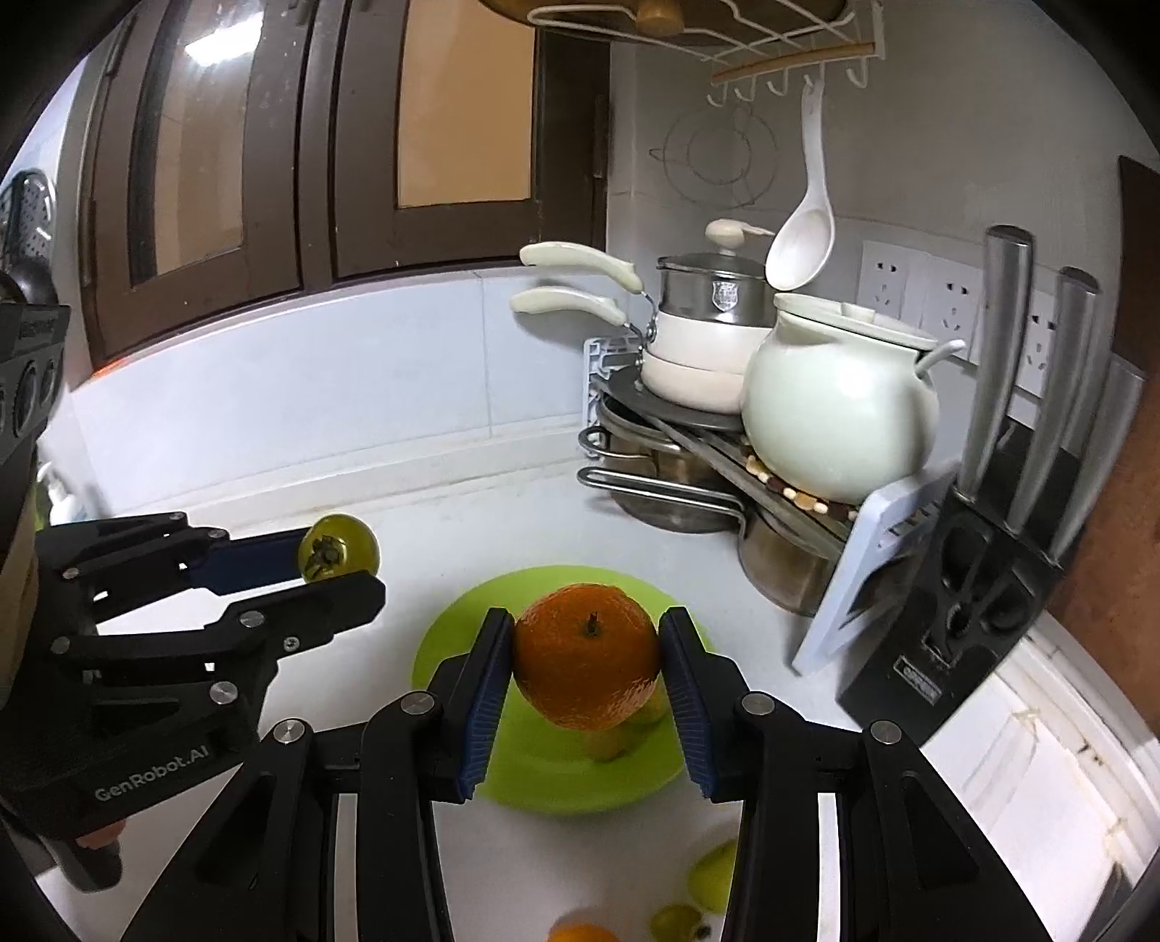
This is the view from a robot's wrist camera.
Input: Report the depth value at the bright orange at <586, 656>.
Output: 100 millimetres.
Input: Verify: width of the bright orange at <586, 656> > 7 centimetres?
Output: No.
